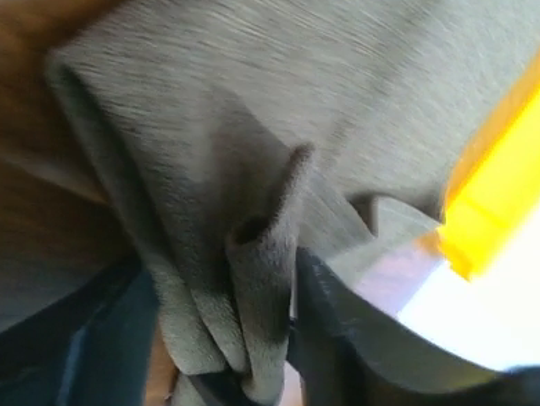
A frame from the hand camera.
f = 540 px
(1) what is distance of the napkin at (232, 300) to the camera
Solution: Somewhere near 15.1 centimeters.
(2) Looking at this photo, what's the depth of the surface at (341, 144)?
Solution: Around 19.2 centimeters.
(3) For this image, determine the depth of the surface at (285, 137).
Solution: The camera is 15.2 centimeters from the surface at (285, 137).
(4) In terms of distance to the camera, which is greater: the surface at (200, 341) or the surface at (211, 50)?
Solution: Looks like the surface at (200, 341).
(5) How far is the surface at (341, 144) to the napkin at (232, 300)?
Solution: roughly 7.2 centimeters
